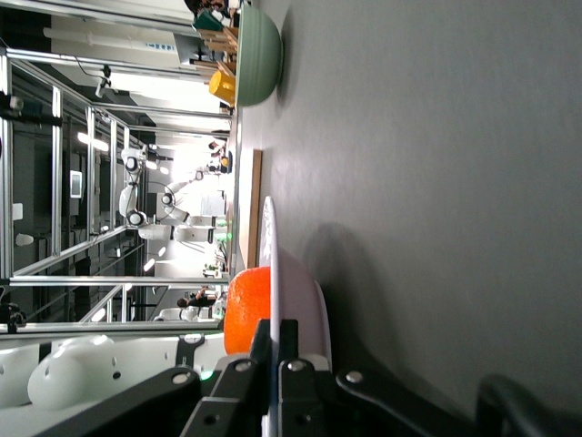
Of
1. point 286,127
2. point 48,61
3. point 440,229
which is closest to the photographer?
point 440,229

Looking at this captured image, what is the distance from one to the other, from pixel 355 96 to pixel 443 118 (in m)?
0.09

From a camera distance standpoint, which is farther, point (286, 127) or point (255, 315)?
point (286, 127)

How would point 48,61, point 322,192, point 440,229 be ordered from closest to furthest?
point 440,229
point 322,192
point 48,61

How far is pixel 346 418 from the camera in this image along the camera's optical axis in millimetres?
108

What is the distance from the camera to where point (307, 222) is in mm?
296

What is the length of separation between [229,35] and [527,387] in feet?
3.56

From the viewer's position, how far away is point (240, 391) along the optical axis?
4.12 inches

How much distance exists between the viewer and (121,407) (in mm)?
98

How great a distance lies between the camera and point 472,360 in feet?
0.33

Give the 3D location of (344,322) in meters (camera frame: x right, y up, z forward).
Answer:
(0.029, -0.059, 0.202)

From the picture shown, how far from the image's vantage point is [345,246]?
20.6 cm

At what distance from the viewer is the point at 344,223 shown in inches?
8.25

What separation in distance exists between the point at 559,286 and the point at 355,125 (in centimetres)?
14.3

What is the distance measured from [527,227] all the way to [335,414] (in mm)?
77

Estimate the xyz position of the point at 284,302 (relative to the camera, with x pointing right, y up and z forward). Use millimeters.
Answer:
(-5, -39, 165)

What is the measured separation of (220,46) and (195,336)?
812mm

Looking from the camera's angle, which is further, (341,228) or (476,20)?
(341,228)

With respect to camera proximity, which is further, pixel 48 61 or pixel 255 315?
pixel 48 61

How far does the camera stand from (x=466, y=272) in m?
0.10

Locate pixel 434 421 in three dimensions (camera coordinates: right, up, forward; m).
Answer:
(0.036, -0.052, 0.090)

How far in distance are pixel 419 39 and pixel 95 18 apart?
1.50 metres

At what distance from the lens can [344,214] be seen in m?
0.21
